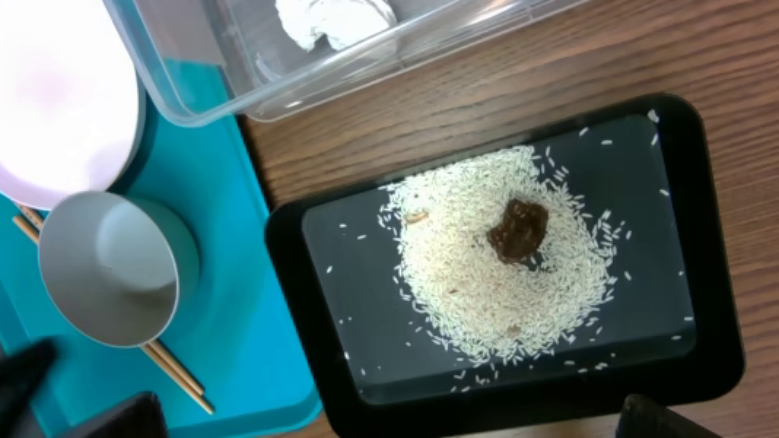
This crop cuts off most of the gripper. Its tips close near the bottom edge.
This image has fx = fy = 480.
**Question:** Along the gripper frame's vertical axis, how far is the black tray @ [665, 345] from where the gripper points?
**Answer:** down by 12.2 cm

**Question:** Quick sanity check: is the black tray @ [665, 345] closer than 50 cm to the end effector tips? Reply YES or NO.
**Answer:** YES

